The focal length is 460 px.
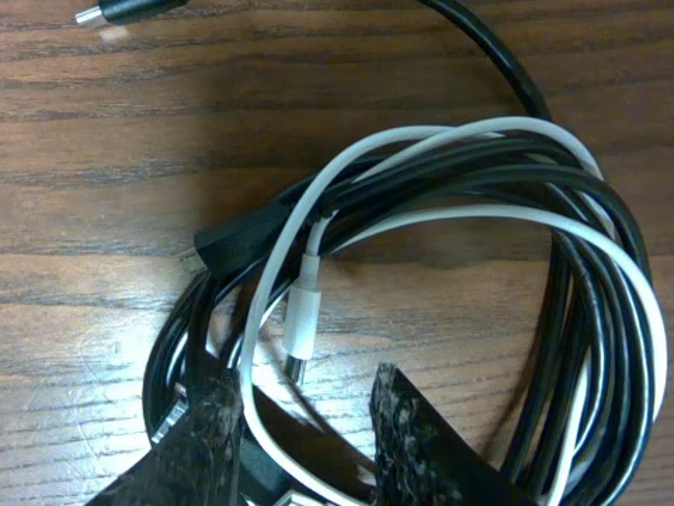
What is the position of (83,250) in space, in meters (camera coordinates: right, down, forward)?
(-0.068, -0.001, 0.116)

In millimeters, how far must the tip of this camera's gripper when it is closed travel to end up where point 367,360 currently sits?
41

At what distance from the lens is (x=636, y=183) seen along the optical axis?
0.134 m

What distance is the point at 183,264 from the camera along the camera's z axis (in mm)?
120

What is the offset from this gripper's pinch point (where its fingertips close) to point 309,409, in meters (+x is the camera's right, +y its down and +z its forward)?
(0.000, 0.011, 0.037)

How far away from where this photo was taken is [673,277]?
14.0cm

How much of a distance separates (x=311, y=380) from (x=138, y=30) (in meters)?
0.104

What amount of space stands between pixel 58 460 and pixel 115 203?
0.077 m

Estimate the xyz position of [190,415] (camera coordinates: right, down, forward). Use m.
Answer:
(-0.024, 0.027, 0.073)

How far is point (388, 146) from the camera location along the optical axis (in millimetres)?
119

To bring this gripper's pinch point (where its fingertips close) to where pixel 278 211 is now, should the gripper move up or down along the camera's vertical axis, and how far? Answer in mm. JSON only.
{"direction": "up", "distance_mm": 45}

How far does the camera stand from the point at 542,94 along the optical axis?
126 mm

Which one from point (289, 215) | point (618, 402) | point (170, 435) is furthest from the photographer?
point (618, 402)

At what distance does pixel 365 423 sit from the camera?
13.5 cm

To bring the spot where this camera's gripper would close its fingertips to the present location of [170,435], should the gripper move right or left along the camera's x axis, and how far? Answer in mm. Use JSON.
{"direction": "left", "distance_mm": 17}

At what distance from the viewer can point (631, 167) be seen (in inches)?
5.23

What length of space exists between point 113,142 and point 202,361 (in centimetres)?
6.1

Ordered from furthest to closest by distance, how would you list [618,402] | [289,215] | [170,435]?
[618,402] > [289,215] > [170,435]

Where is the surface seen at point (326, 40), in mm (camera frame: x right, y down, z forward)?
(-3, -55, 116)

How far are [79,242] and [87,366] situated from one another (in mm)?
35

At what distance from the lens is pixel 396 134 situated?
114mm

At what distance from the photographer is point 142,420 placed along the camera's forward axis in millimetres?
126

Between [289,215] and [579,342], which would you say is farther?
[579,342]

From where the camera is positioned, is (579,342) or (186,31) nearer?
(186,31)

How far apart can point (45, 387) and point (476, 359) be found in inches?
4.84

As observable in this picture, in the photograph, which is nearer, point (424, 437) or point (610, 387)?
point (424, 437)

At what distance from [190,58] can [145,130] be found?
22mm
